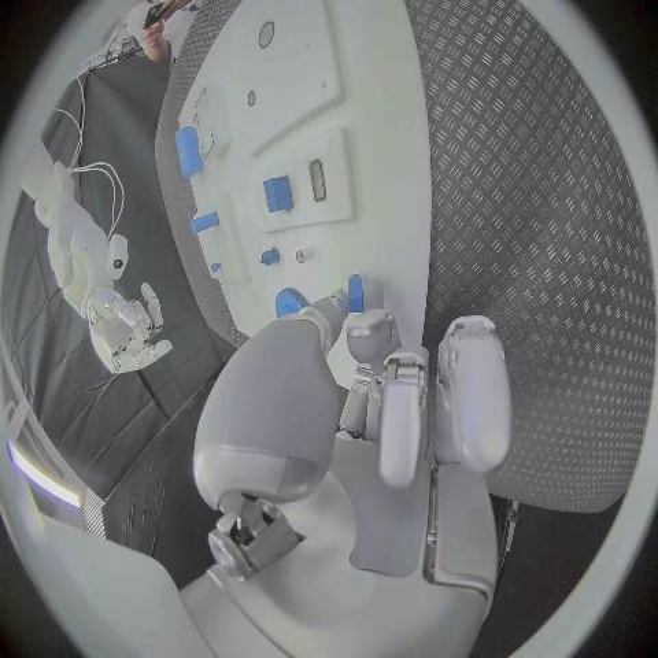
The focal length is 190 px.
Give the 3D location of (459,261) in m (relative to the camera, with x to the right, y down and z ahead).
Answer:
(0.082, -0.036, 0.100)

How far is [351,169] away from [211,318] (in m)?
0.606

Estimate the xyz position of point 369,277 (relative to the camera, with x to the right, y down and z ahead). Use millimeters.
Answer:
(29, -33, 140)

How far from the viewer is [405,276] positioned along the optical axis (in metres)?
0.123

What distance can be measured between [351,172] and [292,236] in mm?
82

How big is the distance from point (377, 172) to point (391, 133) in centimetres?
2.2

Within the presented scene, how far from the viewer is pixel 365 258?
13.5cm

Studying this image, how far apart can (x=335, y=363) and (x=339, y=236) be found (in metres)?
0.126

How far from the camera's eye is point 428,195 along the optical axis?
0.090 metres

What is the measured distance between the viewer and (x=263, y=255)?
18.8 cm

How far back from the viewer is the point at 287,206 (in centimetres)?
13.8

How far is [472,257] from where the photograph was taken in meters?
0.094

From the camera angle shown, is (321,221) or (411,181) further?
(321,221)

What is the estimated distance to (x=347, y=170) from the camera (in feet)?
0.344

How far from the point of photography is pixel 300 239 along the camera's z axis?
0.541 ft

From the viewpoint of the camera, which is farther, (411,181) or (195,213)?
(195,213)

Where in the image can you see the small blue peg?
(355,292)

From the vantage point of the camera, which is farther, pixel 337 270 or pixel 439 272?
pixel 337 270
